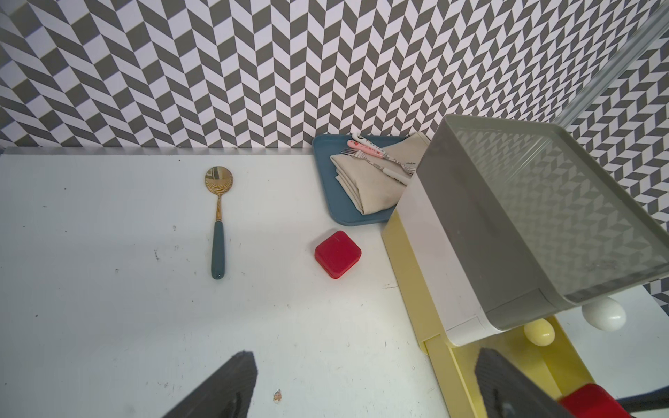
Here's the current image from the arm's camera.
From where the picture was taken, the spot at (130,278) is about 0.30 m away.
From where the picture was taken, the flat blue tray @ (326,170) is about 0.48 m away.
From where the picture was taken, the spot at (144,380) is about 0.25 m away.
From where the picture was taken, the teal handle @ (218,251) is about 0.33 m away.
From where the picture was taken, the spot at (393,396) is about 0.30 m away.
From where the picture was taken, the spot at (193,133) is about 0.42 m away.
